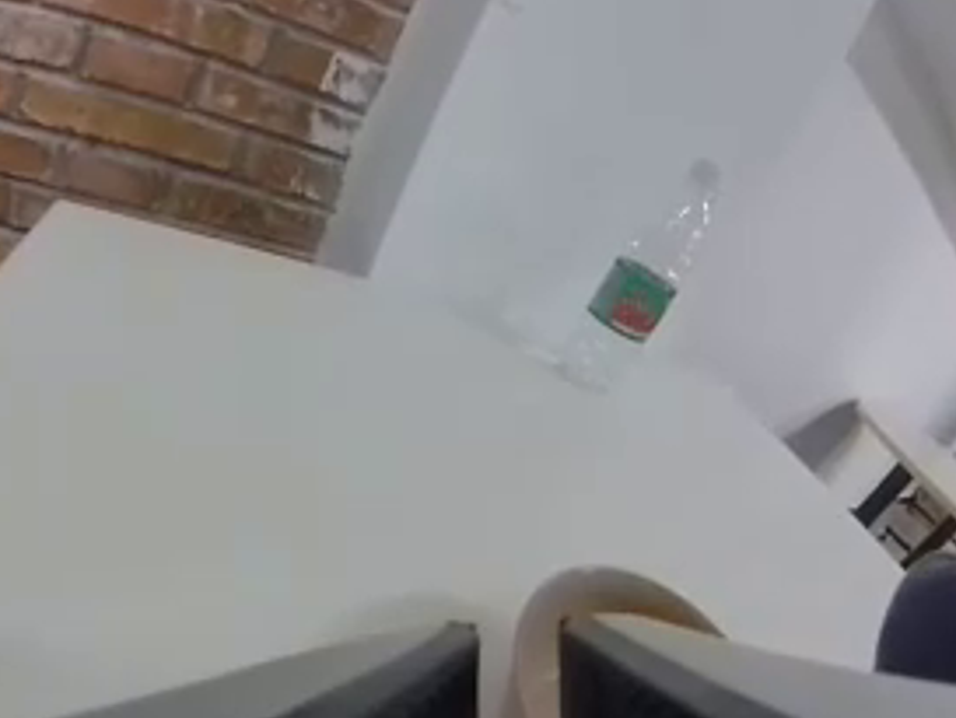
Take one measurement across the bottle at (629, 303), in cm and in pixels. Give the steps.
True span ~ 22.1 cm
Opposite edges: (585, 382), (710, 163)
Span in the image = sqrt((710 - 585)**2 + (382 - 163)**2) = 252 px
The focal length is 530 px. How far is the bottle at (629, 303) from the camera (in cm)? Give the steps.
Distance from the camera = focal length * true span / span in the image = 530 * 22.1 / 252 = 46.5 cm
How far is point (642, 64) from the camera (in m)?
0.433
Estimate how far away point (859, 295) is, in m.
1.198
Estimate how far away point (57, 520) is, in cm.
15.8
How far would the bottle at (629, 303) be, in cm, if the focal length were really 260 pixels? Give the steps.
Distance from the camera = focal length * true span / span in the image = 260 * 22.1 / 252 = 22.8 cm
